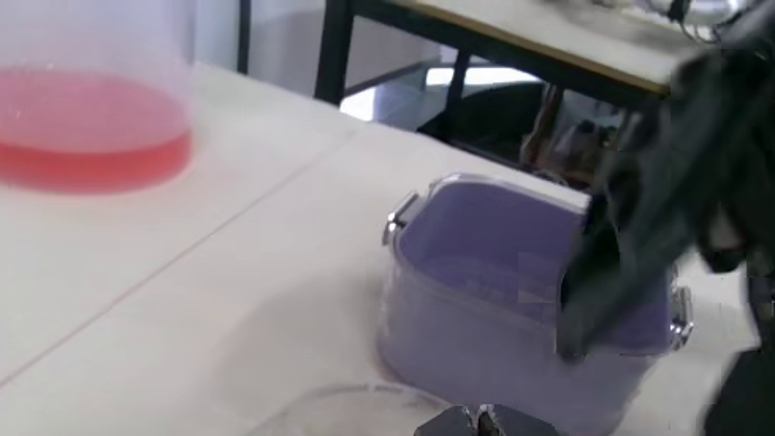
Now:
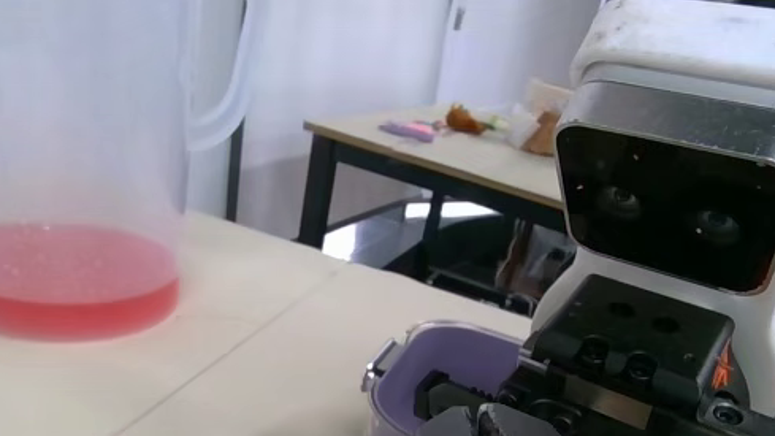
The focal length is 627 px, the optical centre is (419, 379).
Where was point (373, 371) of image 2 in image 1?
[394, 223]
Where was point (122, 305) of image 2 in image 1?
[134, 156]
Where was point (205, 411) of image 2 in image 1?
[223, 266]
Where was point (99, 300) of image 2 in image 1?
[109, 150]
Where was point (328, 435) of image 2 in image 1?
[348, 292]
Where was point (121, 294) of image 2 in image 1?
[131, 143]
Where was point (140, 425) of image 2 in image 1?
[158, 277]
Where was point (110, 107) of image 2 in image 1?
out of view
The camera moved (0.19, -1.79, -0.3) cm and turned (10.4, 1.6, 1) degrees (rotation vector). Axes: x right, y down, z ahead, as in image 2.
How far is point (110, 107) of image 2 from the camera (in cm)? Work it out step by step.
In image 1: out of view, so can't triangulate
Depth: about 38.0 cm
